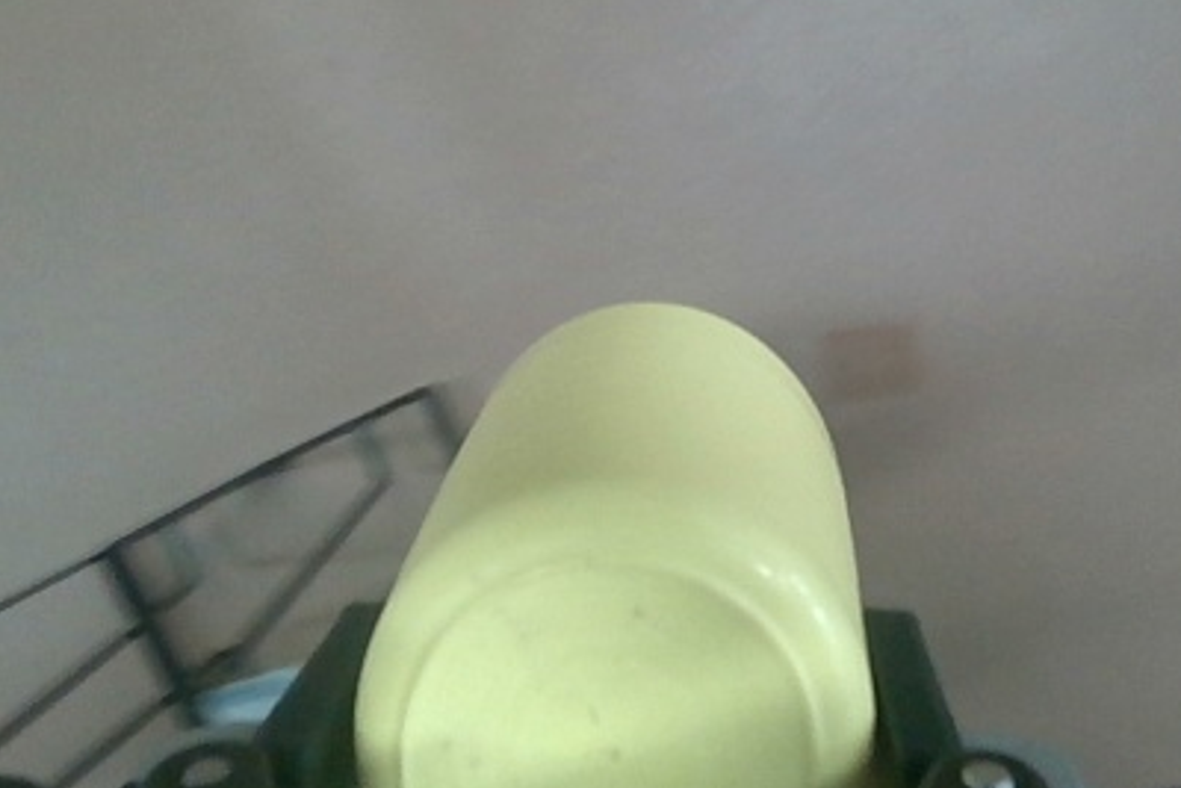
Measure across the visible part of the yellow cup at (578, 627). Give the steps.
Actual size ≈ 5.3 cm
Opposite edges: (379, 627), (860, 627)
Apparent size = 860 - 379 = 481 px
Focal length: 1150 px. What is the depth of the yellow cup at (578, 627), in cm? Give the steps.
Distance from the camera = focal length × actual size / apparent size = 1150 × 5.3 / 481 = 12.7 cm
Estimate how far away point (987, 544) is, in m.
0.37
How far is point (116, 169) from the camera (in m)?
0.39
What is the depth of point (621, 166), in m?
0.37
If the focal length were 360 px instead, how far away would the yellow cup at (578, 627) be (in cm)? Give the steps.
Distance from the camera = focal length × actual size / apparent size = 360 × 5.3 / 481 = 4.0 cm
